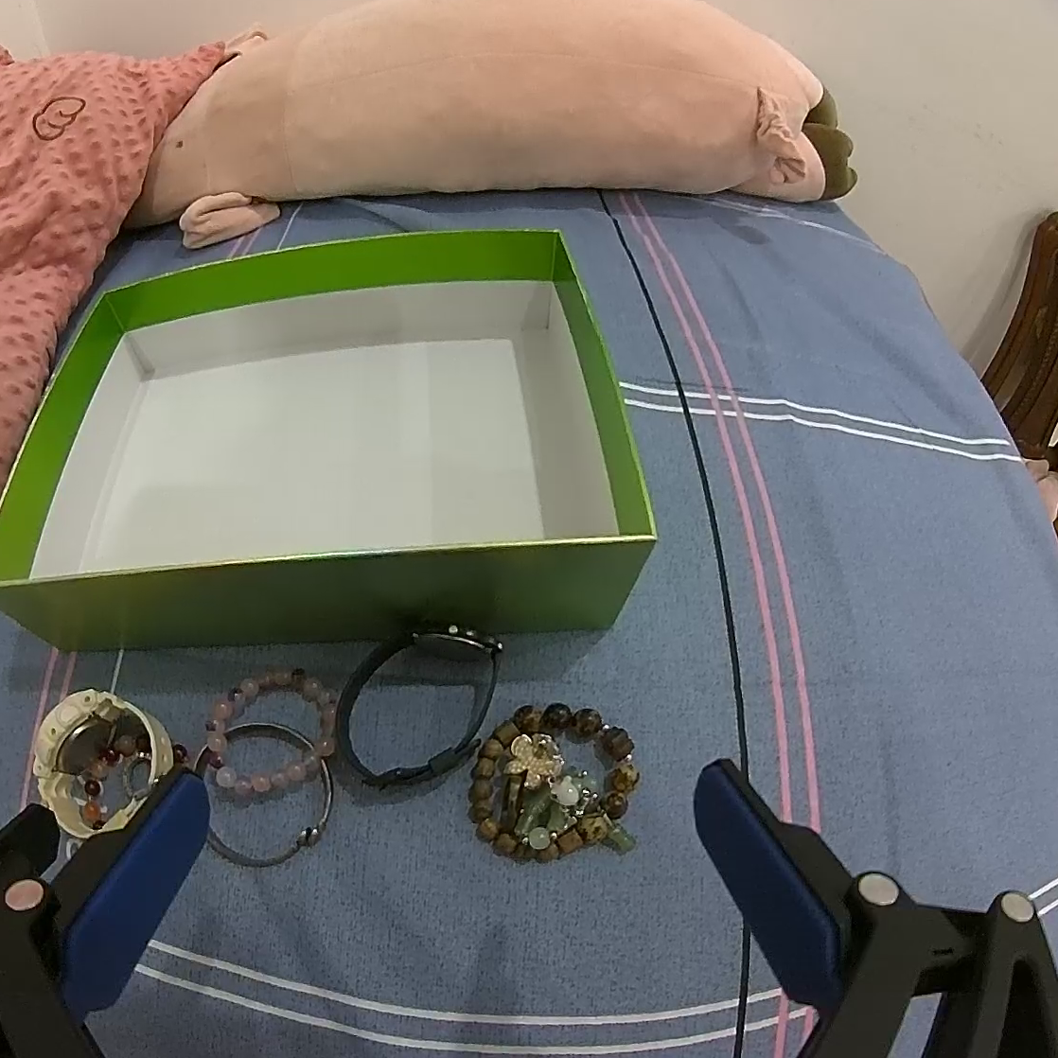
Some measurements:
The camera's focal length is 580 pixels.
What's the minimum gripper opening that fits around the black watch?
5.7 cm.
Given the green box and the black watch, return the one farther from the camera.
The green box.
